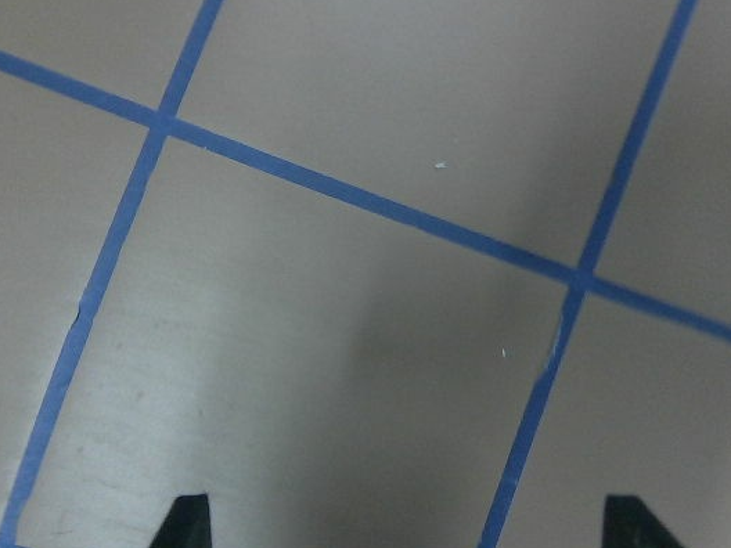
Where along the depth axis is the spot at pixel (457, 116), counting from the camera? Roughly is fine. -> Depth: 38 cm.
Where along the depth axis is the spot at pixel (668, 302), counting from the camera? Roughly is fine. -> Depth: 39 cm.
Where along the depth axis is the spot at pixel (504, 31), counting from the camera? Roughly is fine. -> Depth: 38 cm.
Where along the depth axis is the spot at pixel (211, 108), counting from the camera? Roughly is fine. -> Depth: 37 cm.
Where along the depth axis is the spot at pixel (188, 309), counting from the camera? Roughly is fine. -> Depth: 37 cm.
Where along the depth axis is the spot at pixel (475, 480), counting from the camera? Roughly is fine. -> Depth: 38 cm.
